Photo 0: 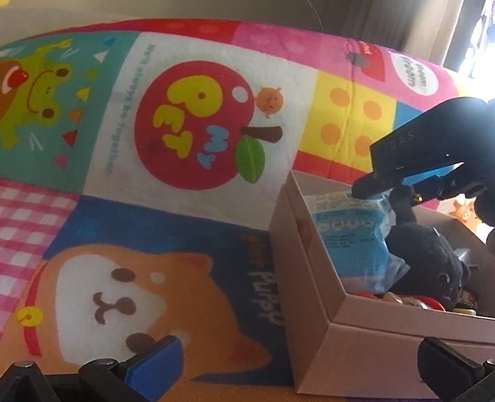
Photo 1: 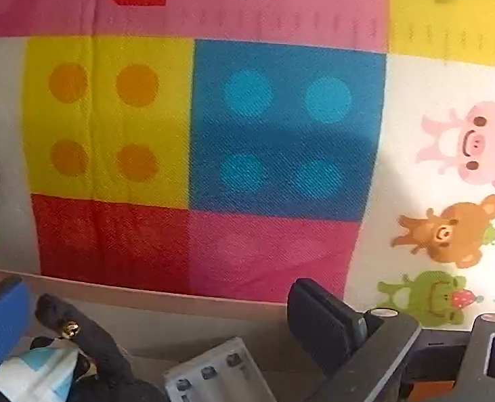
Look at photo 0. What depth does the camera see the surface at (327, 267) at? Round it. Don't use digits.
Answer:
nineteen centimetres
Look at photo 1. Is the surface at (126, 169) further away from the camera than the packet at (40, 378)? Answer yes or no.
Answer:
yes
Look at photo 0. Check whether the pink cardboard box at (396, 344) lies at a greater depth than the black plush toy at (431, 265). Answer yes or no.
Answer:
no
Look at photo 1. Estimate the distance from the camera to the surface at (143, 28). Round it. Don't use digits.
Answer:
twenty-six centimetres
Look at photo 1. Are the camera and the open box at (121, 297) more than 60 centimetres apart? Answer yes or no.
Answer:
no
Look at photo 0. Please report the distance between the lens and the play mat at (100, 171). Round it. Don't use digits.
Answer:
thirty-four centimetres
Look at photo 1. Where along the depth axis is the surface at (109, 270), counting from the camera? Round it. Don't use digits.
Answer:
thirty-one centimetres
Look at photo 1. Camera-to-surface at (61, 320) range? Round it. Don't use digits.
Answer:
seventeen centimetres
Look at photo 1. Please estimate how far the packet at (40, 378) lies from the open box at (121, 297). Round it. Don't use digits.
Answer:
eight centimetres
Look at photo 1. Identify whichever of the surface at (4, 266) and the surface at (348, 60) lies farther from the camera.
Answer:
the surface at (4, 266)
